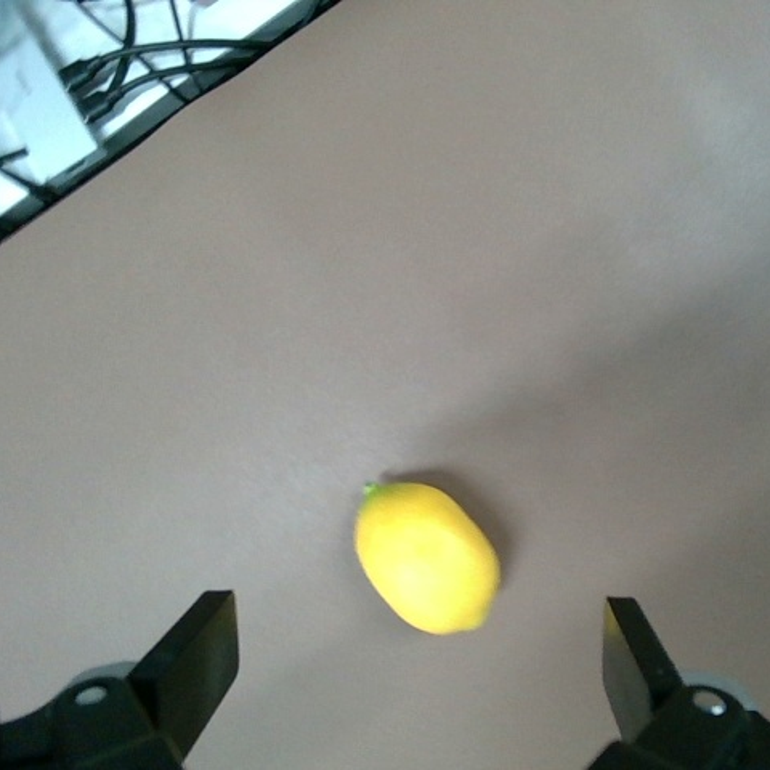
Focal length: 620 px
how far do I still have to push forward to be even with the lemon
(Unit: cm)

14.4 cm.

